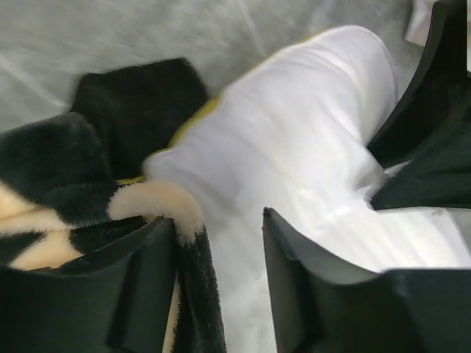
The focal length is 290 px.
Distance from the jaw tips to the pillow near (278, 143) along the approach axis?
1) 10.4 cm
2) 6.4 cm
2
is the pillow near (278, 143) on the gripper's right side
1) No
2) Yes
2
